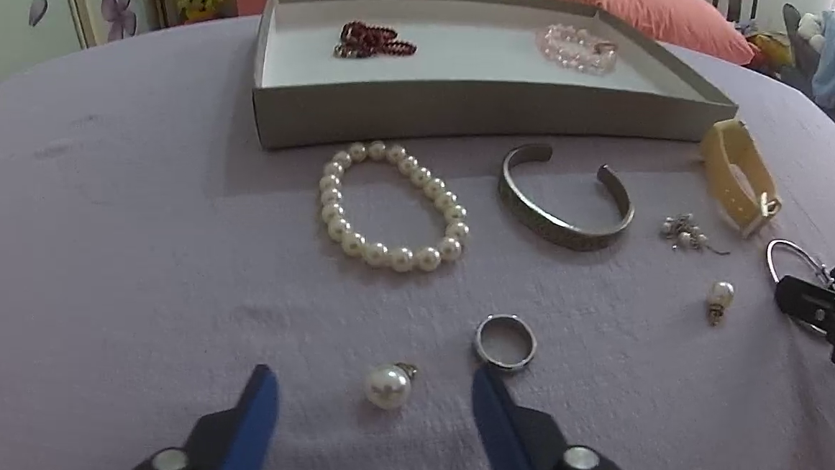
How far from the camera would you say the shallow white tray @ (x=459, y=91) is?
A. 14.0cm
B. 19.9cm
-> B
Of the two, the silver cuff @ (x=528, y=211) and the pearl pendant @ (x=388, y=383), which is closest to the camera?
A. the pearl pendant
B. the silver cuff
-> A
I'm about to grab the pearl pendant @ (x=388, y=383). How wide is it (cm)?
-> 1.3cm
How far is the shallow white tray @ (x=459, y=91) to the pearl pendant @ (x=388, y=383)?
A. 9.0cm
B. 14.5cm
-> B
